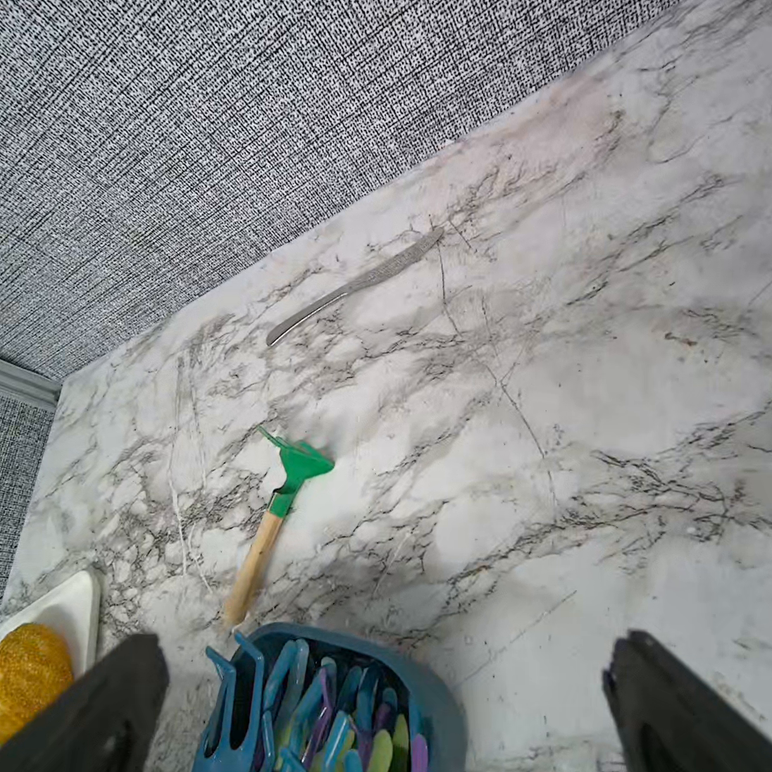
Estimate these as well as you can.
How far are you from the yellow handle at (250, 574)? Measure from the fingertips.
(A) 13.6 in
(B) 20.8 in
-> (A) 13.6 in
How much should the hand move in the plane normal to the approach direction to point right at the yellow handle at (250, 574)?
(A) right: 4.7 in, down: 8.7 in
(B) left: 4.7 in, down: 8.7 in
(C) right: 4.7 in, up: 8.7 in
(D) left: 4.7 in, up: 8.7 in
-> (B) left: 4.7 in, down: 8.7 in
